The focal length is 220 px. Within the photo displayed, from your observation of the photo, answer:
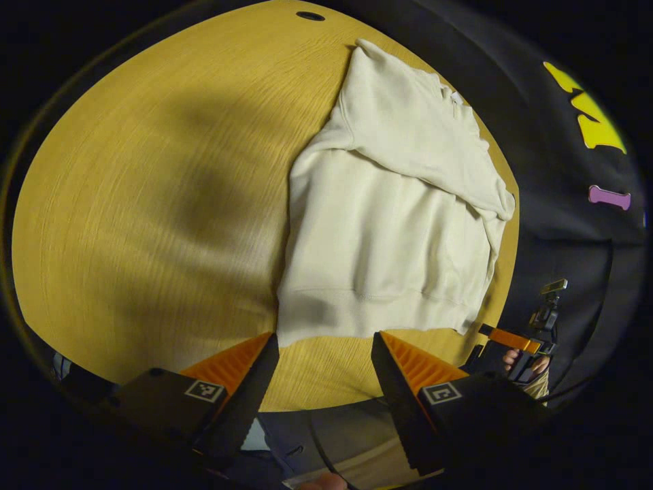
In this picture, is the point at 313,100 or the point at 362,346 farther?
the point at 362,346

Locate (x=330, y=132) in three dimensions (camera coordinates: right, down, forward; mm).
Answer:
(3, -110, 164)

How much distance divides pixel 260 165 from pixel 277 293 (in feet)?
0.36

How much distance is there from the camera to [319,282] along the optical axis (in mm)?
175

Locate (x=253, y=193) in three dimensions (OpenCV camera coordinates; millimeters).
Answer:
(-51, -41, 143)

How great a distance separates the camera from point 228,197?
0.438 ft

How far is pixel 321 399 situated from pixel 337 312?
0.15 m

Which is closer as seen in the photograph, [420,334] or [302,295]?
[302,295]

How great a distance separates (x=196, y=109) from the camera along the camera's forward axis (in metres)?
0.11

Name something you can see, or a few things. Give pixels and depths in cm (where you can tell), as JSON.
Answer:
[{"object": "table", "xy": [156, 203], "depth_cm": 10.9}, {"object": "garment", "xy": [388, 231]}]

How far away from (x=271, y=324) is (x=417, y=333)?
0.24 m

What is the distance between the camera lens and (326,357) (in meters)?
0.20

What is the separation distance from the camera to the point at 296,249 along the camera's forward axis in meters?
0.16

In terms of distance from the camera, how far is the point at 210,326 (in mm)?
136

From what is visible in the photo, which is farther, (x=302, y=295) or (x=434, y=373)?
(x=302, y=295)

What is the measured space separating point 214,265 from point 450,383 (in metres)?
0.16

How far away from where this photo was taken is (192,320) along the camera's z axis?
12.9 cm

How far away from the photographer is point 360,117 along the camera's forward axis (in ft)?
0.58
